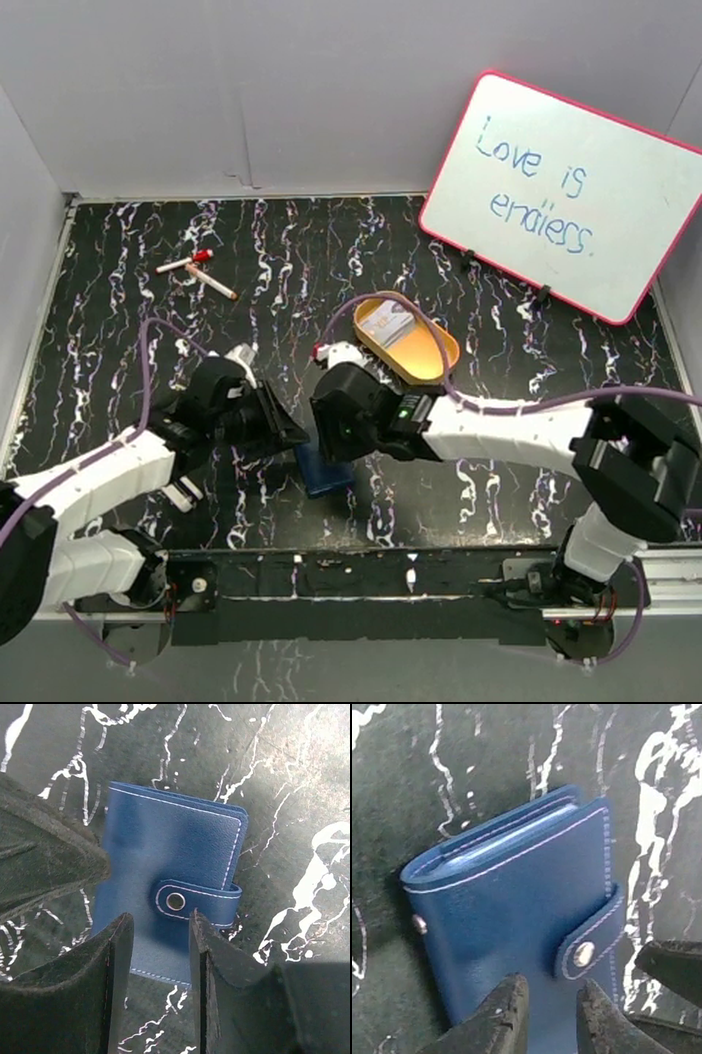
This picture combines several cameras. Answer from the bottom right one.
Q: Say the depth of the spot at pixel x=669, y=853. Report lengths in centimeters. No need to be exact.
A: 25
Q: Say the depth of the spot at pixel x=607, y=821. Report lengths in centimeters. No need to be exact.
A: 18
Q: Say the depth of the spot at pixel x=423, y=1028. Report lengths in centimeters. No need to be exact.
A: 18
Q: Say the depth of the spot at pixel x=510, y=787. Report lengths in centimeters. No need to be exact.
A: 17
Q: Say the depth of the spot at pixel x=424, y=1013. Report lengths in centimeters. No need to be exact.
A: 18
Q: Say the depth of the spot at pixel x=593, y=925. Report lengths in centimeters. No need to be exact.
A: 19
